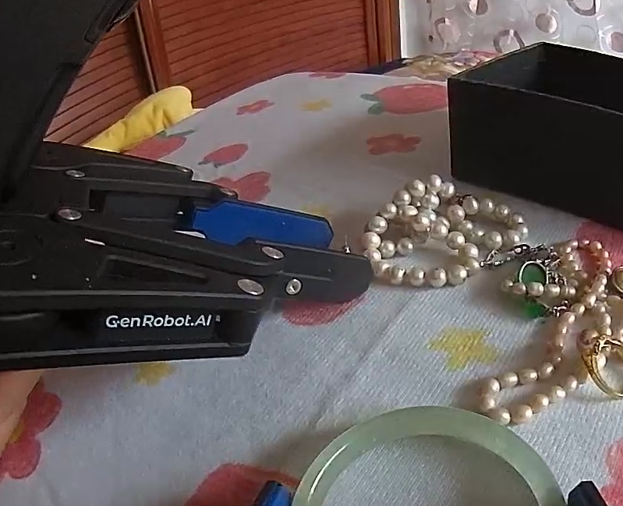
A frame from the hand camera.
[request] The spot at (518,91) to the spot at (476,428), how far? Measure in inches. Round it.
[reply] The distance is about 6 in.
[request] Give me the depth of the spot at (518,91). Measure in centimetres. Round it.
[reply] Around 19 cm.
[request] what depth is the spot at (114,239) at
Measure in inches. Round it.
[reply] Maybe 5 in.
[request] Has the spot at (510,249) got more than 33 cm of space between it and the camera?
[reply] No
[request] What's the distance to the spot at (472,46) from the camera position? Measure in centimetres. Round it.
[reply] Roughly 207 cm.
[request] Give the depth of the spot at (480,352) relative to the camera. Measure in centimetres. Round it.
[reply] 15 cm.
